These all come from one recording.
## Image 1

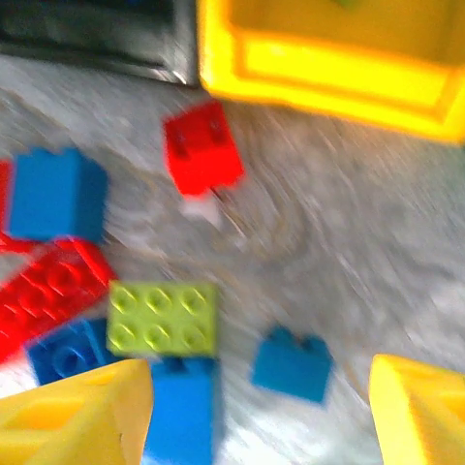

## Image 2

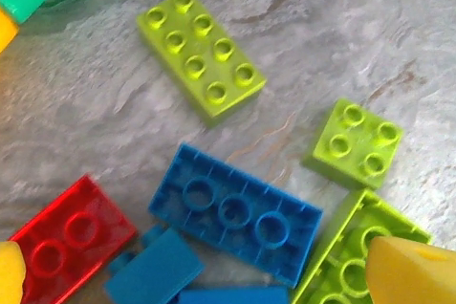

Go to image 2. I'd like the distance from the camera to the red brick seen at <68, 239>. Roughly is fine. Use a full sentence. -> The red brick seen at <68, 239> sits 15 centimeters from the camera.
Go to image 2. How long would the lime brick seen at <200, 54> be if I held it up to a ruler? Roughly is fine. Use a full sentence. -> The length of the lime brick seen at <200, 54> is about 6 centimeters.
